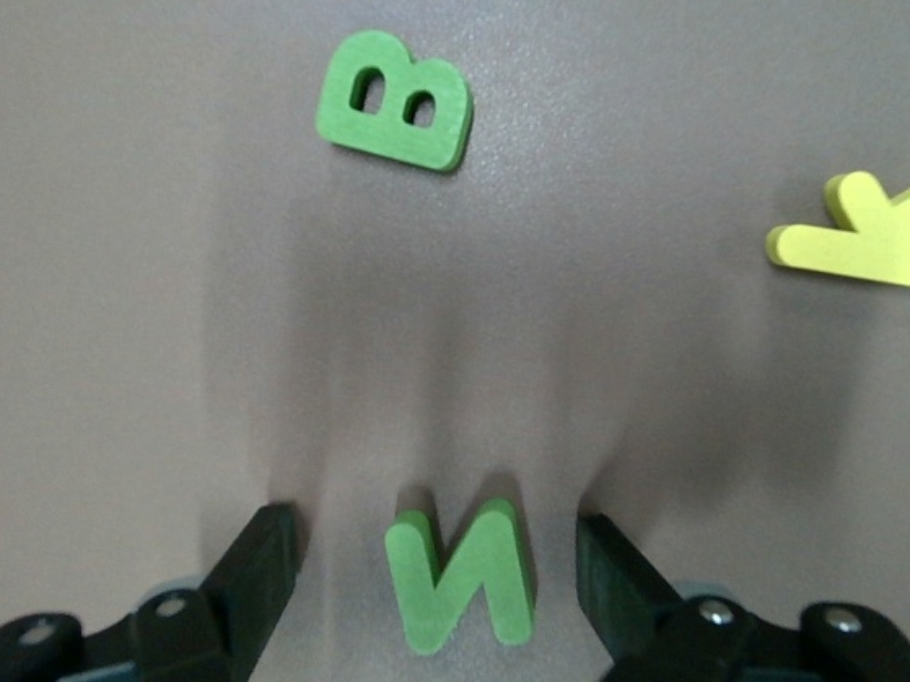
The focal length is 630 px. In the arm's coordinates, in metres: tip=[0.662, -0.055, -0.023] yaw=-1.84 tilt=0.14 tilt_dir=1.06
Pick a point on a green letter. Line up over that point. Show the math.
Green letter: pixel (435, 599)
Spot straight below the gripper: (438, 523)
Error right in the picture ≈ 0.003 m
Error up in the picture ≈ -0.006 m
Picture right, in the arm's axes = (cos(yaw), sin(yaw)) = (cos(-1.84), sin(-1.84)) = (-0.266, -0.964)
Picture up, in the arm's axes = (-sin(yaw), cos(yaw)) = (0.964, -0.266)
Move = error right × picture right + error up × picture up = 0.003 × (-0.266, -0.964) + (-0.006) × (0.964, -0.266) = (-0.007, -0.001) m
Goal = tip + move = (0.662, -0.055) + (-0.007, -0.001) = (0.655, -0.056) m
Length of the move = √((-0.007)² + (-0.001)²) = 0.007 m
Lined up before moving (within 0.02 m)? 0.007 < 0.02, so yes
